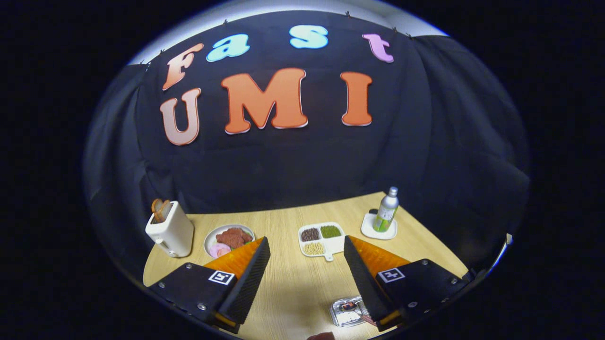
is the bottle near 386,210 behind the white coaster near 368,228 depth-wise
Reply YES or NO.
NO
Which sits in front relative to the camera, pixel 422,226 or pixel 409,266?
pixel 409,266
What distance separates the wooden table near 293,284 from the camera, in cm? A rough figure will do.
roughly 31 centimeters
